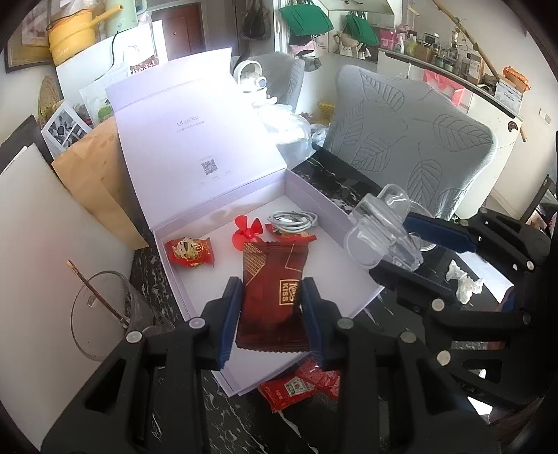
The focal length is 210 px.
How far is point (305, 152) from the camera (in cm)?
39.2
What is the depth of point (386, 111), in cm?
42.1
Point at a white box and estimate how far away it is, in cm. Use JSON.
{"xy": [165, 148], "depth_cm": 27.2}
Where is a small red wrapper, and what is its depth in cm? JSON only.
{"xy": [190, 253], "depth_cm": 26.7}
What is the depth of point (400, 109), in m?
0.40
